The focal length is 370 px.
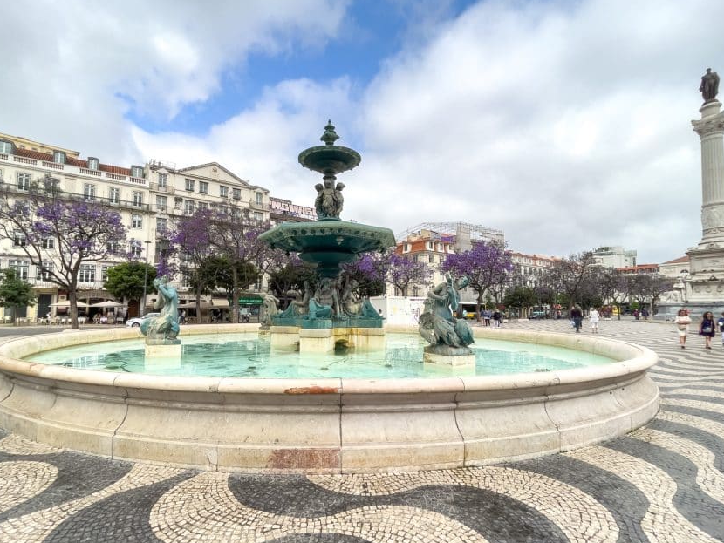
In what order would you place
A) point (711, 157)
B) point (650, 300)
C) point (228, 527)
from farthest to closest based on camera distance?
point (650, 300) > point (711, 157) > point (228, 527)

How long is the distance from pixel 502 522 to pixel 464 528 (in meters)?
0.30

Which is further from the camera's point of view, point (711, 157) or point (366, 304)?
point (711, 157)

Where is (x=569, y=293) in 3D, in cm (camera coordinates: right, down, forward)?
(2872, 326, 5348)

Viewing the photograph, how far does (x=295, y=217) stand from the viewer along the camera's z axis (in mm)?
51908

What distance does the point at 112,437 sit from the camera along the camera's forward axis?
11.4 feet

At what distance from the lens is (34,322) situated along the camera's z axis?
1387 inches

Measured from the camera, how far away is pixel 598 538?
98.7 inches

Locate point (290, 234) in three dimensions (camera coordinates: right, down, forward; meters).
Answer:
(-1.61, -0.79, 8.11)

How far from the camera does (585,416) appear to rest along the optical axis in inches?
171

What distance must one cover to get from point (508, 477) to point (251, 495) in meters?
2.28

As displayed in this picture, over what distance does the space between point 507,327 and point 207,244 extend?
28.8 m

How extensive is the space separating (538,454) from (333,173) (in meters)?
8.04

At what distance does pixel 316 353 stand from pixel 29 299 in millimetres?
37779

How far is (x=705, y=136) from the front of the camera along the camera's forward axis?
30.7 meters

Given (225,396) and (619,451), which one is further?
(619,451)

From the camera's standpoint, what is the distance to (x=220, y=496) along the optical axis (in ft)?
9.22

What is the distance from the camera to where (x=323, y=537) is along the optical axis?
235 centimetres

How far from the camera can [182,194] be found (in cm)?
4626

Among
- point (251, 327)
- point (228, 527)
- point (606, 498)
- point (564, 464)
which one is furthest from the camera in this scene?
point (251, 327)

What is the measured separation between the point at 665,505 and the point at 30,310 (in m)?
50.8

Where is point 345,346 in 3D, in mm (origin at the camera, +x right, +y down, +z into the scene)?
(-434, 1869, 8934)

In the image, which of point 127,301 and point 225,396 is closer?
point 225,396
